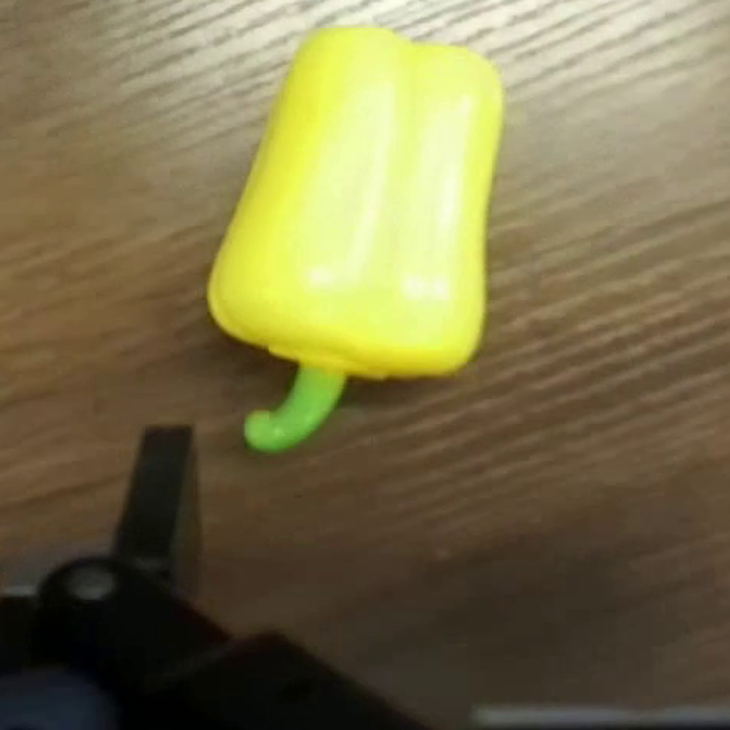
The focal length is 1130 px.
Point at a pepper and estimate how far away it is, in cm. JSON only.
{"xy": [362, 206], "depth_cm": 19.4}
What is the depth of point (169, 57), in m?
0.227
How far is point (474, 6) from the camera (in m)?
0.227
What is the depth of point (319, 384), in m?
0.211
